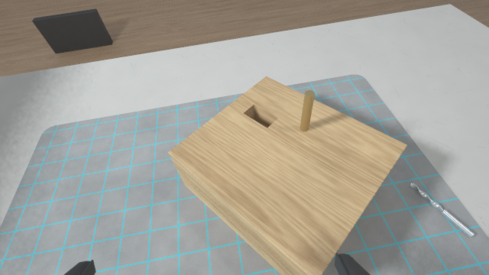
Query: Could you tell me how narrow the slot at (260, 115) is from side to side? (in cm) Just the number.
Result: 2
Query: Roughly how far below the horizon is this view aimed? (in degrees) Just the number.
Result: 50
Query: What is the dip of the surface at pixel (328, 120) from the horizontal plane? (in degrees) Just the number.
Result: 0
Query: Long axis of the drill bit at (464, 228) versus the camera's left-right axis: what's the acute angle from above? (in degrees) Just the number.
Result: 60
